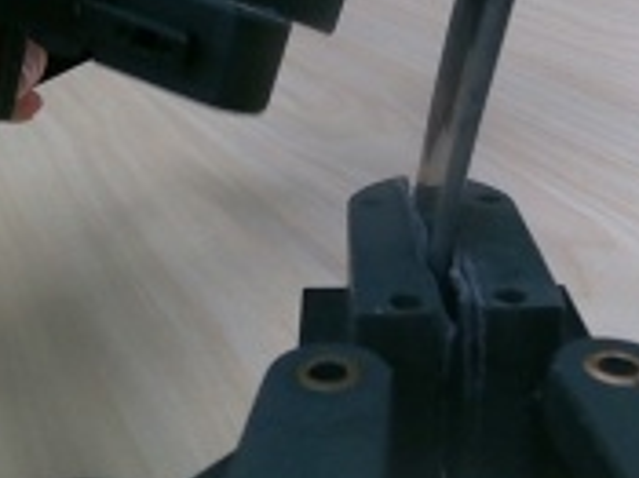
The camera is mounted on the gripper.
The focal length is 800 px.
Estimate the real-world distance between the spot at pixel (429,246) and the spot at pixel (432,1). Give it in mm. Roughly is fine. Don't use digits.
Three hundred sixty-three millimetres
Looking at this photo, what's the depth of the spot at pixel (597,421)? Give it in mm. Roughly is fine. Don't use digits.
Sixty-four millimetres
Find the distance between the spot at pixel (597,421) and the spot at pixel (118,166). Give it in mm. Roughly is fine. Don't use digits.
Three hundred thirty-six millimetres
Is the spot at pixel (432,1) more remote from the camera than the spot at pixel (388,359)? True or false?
True
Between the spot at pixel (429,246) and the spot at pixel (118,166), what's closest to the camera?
The spot at pixel (429,246)
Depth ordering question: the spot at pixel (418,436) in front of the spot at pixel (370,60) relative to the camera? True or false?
True
